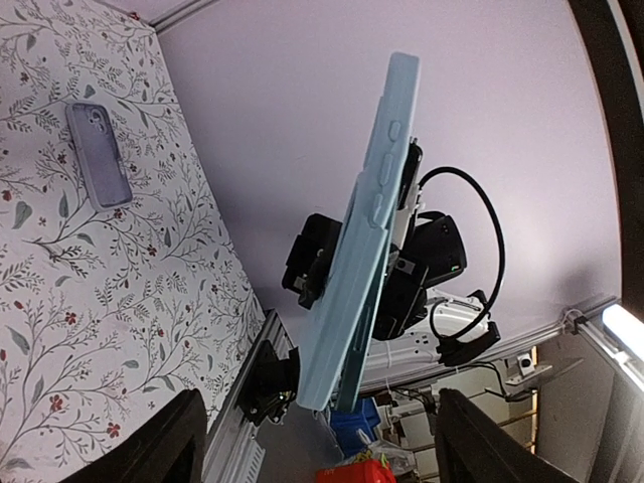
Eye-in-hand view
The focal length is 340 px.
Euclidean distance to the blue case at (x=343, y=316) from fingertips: 3 cm.
